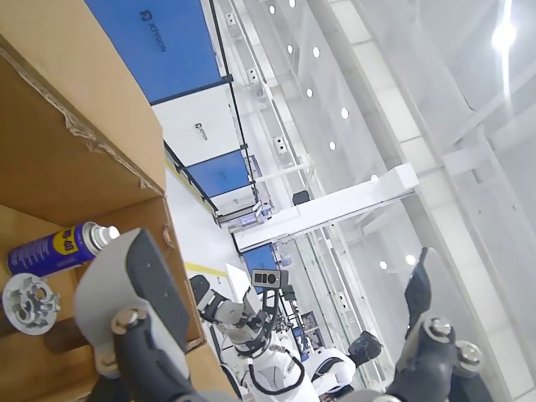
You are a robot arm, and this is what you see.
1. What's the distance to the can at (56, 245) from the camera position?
approximately 11 in
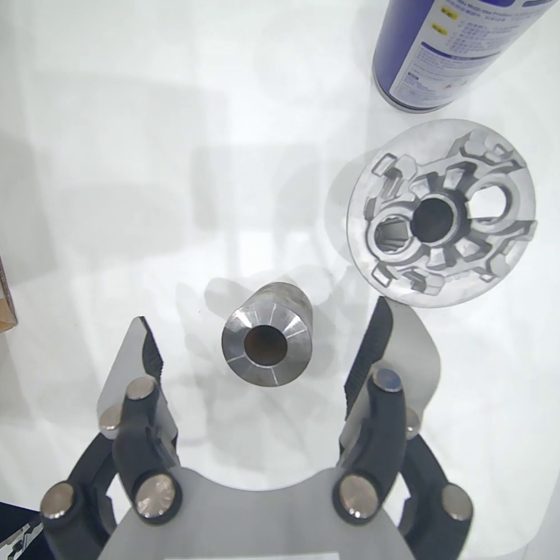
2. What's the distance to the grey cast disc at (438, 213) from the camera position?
approximately 3 in
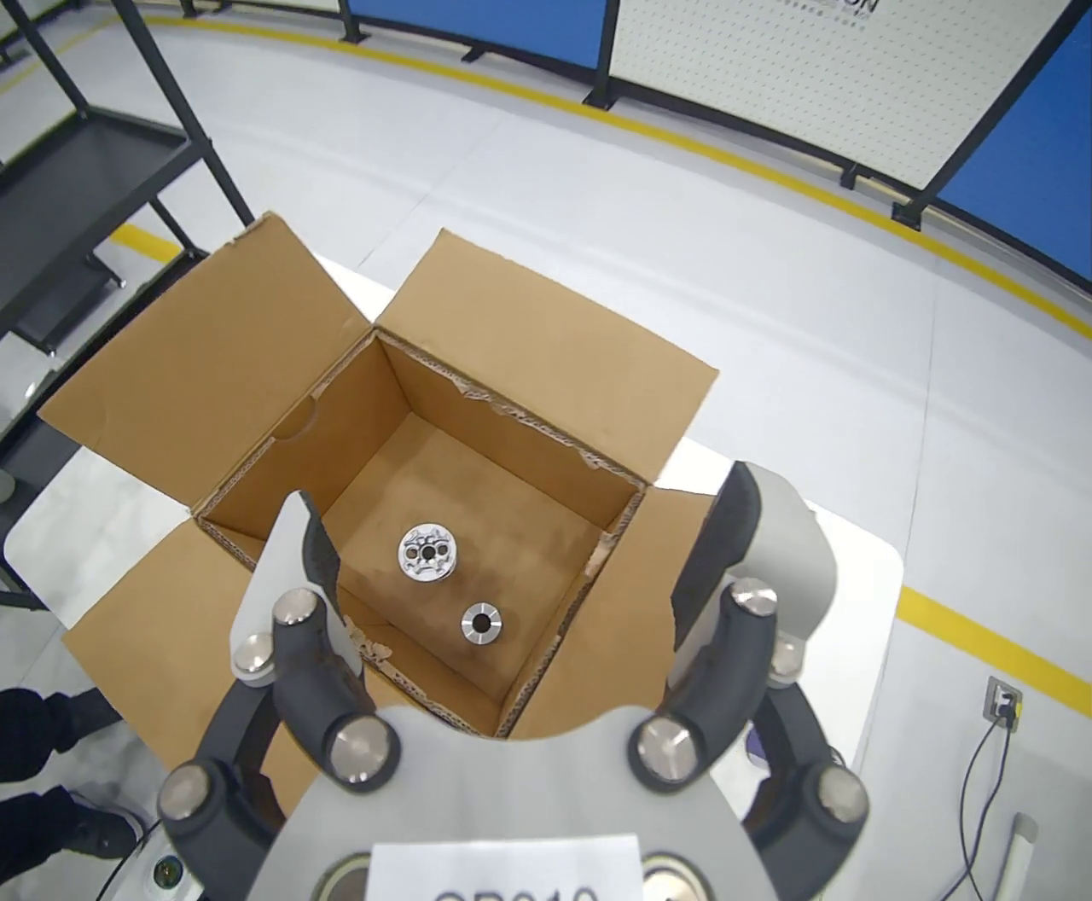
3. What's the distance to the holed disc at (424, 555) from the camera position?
approximately 16 in
